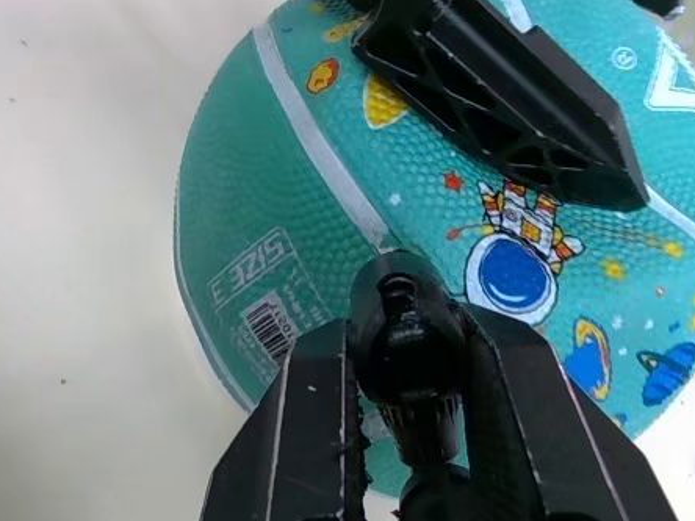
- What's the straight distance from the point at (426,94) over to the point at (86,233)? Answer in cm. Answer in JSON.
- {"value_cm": 14.7}
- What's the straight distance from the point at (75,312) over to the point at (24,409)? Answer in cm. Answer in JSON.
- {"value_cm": 3.7}
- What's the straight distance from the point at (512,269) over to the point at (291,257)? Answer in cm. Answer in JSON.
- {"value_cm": 4.8}
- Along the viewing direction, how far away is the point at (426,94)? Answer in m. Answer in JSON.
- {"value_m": 0.137}
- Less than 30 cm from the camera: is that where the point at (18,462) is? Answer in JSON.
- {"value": true}
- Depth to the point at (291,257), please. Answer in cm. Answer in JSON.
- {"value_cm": 13.7}
